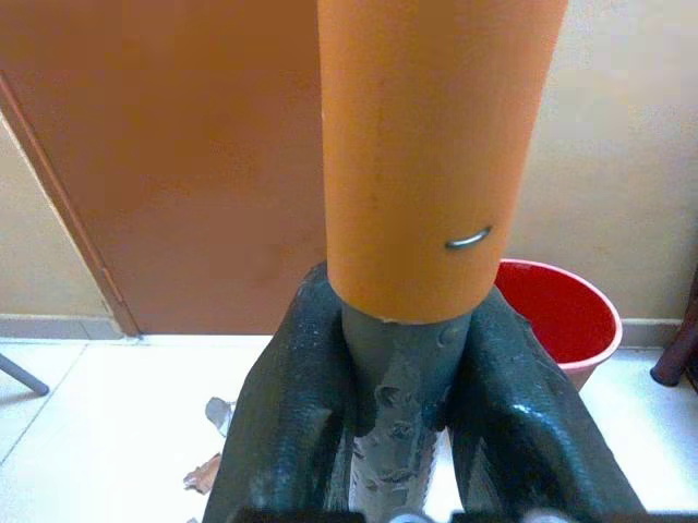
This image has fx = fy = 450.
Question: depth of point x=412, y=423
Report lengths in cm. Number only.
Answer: 7.4

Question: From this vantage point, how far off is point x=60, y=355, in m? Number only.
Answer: 1.081

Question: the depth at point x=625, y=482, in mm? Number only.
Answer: 57

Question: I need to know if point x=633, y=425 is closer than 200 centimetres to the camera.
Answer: Yes.

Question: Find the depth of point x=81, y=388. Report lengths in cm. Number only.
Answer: 100.5

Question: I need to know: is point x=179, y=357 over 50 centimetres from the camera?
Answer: Yes.

